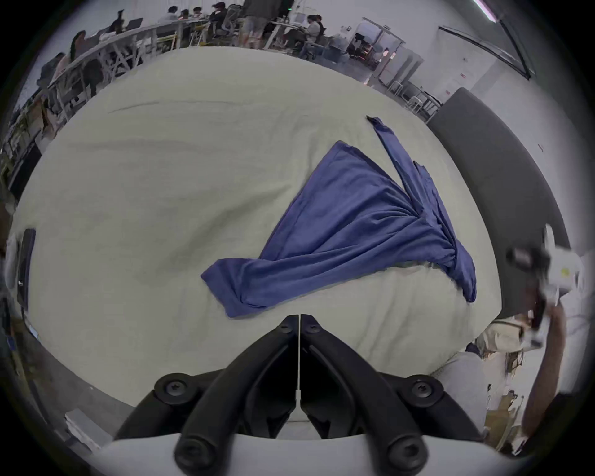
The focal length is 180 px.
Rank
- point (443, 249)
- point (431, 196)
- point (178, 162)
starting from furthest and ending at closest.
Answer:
point (431, 196)
point (443, 249)
point (178, 162)

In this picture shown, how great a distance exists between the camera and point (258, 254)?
0.660 feet

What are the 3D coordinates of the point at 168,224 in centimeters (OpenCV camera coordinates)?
(-15.7, -1.7, 17.8)

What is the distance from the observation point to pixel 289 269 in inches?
7.78

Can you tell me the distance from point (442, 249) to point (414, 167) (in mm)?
274

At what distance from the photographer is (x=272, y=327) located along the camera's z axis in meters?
0.17

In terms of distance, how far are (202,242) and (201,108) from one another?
12.11 inches

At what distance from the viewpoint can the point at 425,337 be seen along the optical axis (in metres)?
0.23

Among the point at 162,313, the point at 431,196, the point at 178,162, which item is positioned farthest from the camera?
the point at 431,196

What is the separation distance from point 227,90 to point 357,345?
0.59 m

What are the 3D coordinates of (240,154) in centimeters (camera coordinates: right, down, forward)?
(-9.0, -13.3, 25.0)

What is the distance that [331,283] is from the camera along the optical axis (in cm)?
21.1

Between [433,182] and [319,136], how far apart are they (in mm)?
408

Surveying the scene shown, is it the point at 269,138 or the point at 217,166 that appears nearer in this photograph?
the point at 217,166

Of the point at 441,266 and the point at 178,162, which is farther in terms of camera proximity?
the point at 441,266

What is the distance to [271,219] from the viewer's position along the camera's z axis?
0.733 ft

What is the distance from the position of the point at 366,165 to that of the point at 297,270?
0.890 feet

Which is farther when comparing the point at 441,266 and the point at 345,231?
the point at 441,266

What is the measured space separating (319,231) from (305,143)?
0.627ft

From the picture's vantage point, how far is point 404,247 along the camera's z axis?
0.825 ft

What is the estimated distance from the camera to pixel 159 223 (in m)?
0.17

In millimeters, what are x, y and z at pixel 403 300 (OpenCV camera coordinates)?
(167, 98, 238)

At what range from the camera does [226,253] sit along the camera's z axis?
19.0 centimetres
